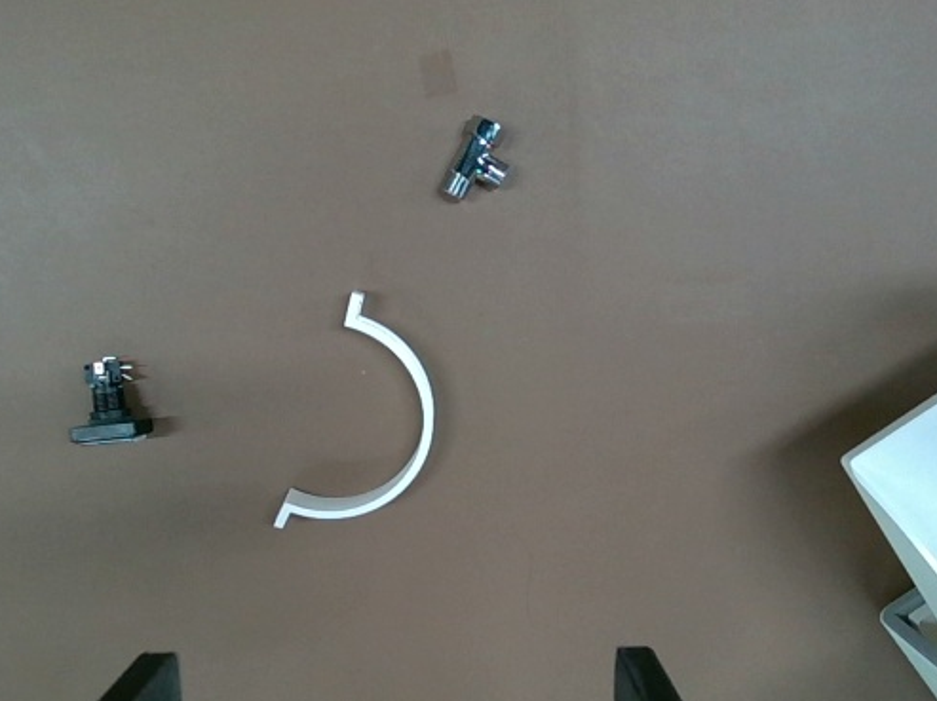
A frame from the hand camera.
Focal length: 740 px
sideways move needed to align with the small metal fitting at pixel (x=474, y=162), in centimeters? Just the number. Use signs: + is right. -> +2.8
